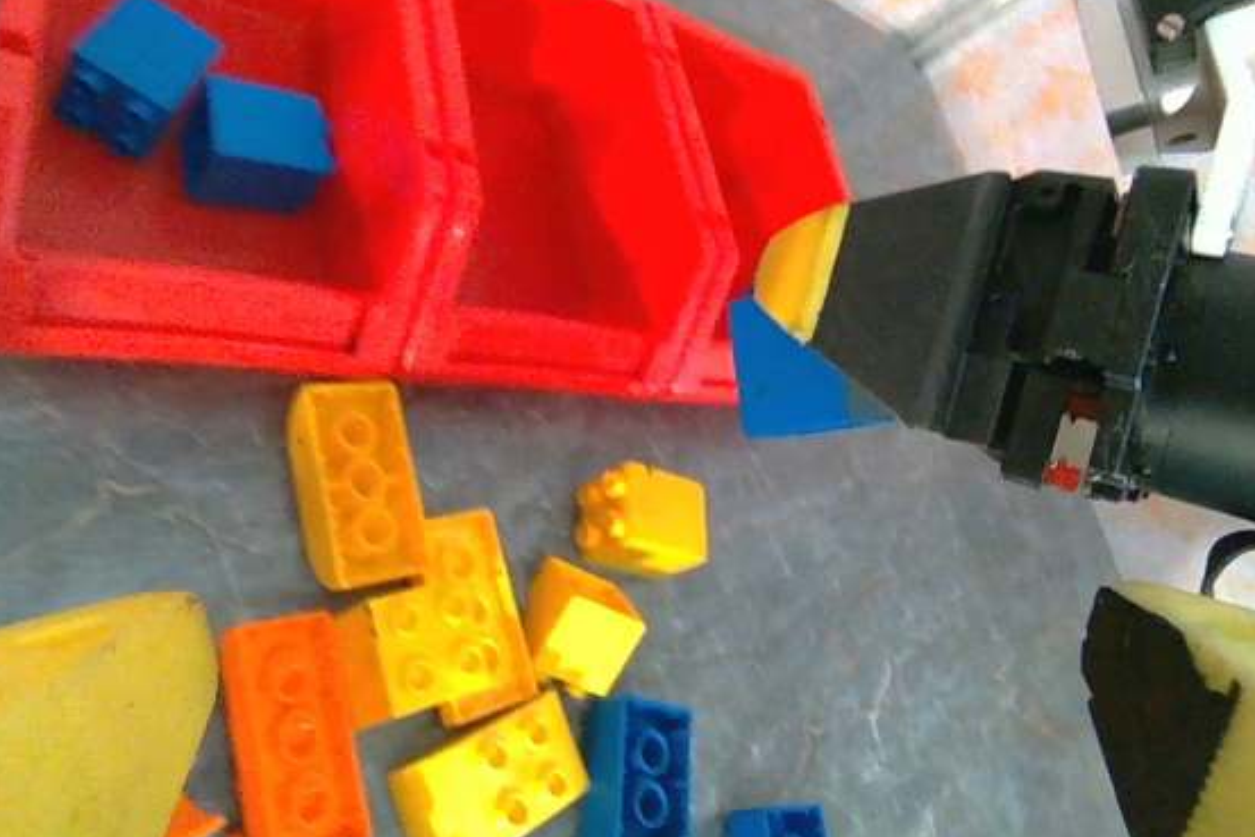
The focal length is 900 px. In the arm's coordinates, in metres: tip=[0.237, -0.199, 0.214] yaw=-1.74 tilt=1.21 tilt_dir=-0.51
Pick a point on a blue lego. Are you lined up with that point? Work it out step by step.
Blue lego: at (139, 62)
Where the gripper would land if lowered vertically: (109, 812)
Error right in the image: about -0.065 m, ignoring height (the point only appears right of the landing spot because of the viewpoint)
Error up in the image: about 0.199 m
Image right, in the arm's axes = (cos(yaw), sin(yaw)) = (cos(-1.74), sin(-1.74)) = (-0.168, -0.986)
Image up, in the arm's axes = (-sin(yaw), cos(yaw)) = (0.986, -0.168)
Move = error right * image right + error up * image up = -0.065 * (-0.168, -0.986) + 0.199 * (0.986, -0.168) = (0.207, 0.031) m
Target = tip + move = (0.237, -0.199) + (0.207, 0.031) = (0.444, -0.168) m
Length of the move = sqrt(0.207^2 + 0.031^2) = 0.209 m
Lined up (within 0.02 m)? 0.209 >= 0.02, so no
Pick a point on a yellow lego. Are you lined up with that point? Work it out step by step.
Yellow lego: at (484, 790)
Where the gripper would land if lowered vertically: (109, 812)
Error right in the image: about 0.095 m
Error up in the image: about 0.011 m
Image right, in the arm's axes = (cos(yaw), sin(yaw)) = (cos(-1.74), sin(-1.74)) = (-0.168, -0.986)
Image up, in the arm's axes = (-sin(yaw), cos(yaw)) = (0.986, -0.168)
Move = error right * image right + error up * image up = 0.095 * (-0.168, -0.986) + 0.011 * (0.986, -0.168) = (-0.005, -0.096) m
Target = tip + move = (0.237, -0.199) + (-0.005, -0.096) = (0.232, -0.295) m
Length of the move = sqrt((-0.005)^2 + (-0.096)^2) = 0.096 m
Lined up (within 0.02 m)? 0.096 >= 0.02, so no
